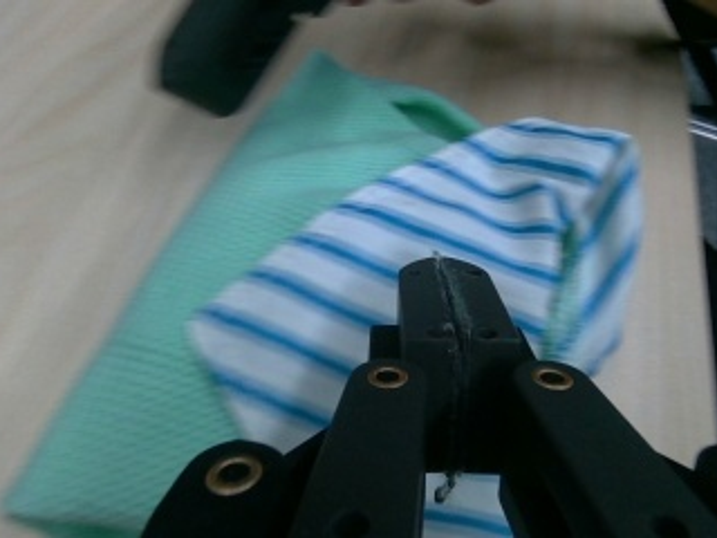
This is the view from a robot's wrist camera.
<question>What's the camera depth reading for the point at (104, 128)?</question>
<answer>Approximately 18.9 centimeters.</answer>
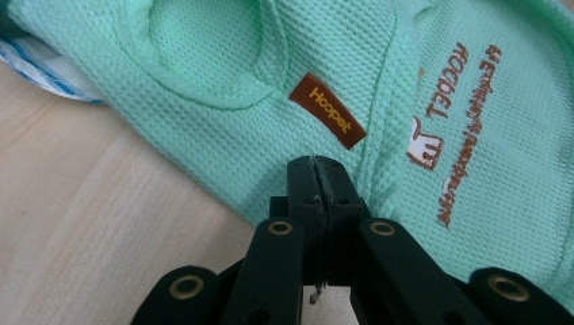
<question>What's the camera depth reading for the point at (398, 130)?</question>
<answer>Approximately 10.0 centimeters.</answer>
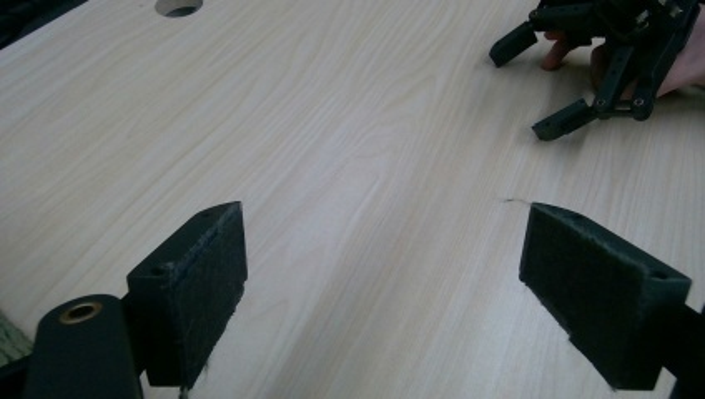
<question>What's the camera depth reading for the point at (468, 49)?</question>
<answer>Approximately 36.0 centimeters.</answer>
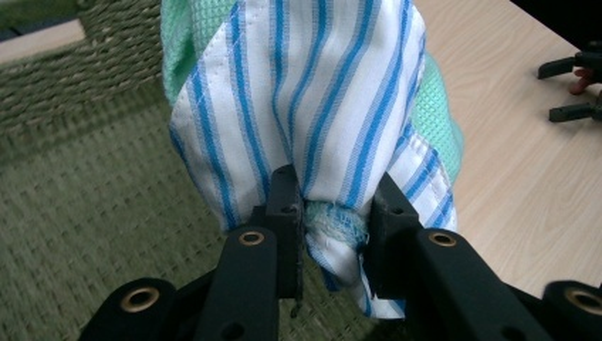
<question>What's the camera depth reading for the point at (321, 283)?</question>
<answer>Approximately 27.0 centimeters.</answer>
